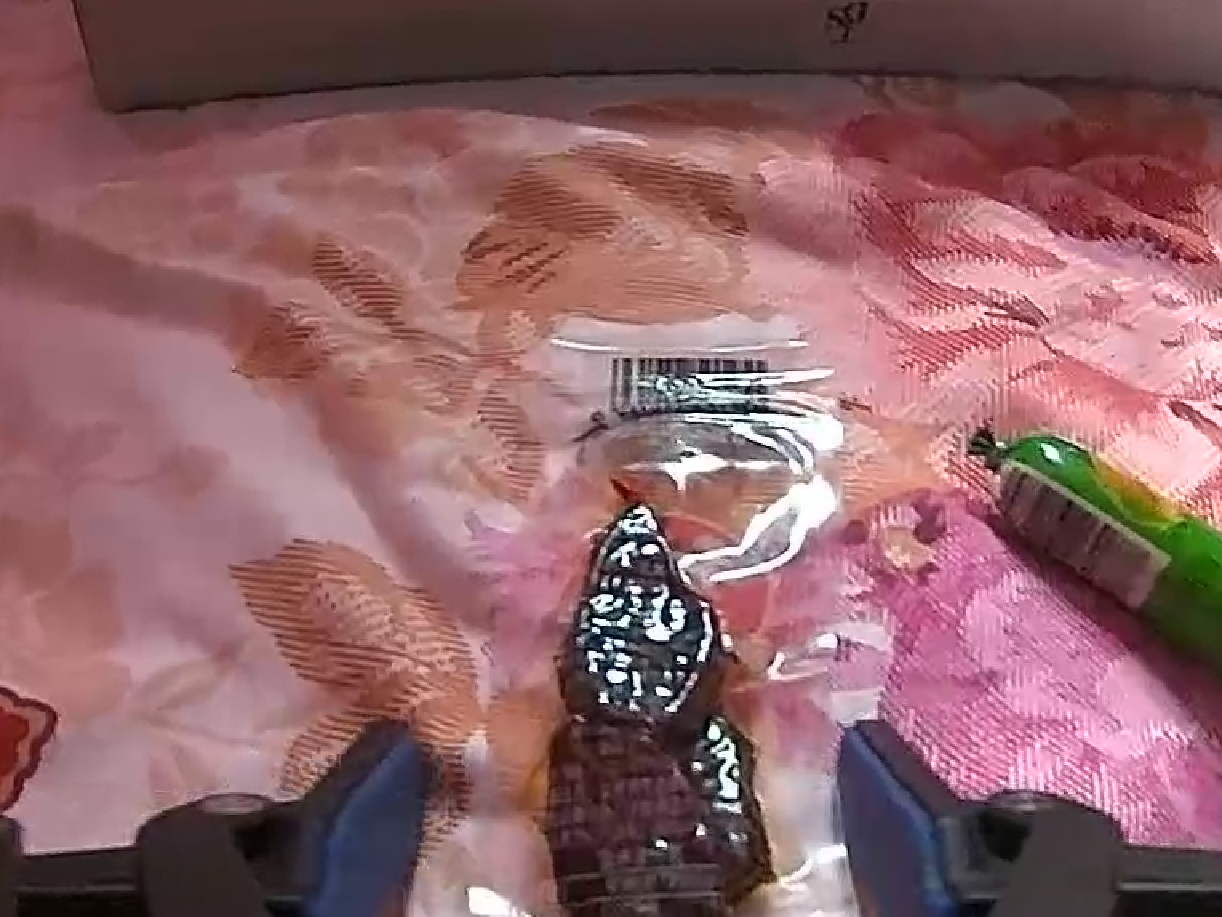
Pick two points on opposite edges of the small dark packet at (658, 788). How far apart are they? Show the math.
True span ≈ 2.6 cm
Endpoints: (545, 806), (754, 773)
Apparent span = √((754 - 545)² + (806 - 773)²) = 212 px
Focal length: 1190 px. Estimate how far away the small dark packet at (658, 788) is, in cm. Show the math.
Distance = focal length × true span / apparent span = 1190 × 2.6 / 212 = 14.6 cm
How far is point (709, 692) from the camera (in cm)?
15.0
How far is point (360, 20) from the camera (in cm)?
25.0
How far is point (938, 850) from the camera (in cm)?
9.6
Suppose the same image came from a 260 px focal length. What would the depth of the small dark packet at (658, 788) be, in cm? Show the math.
Distance = focal length × true span / apparent span = 260 × 2.6 / 212 = 3.2 cm
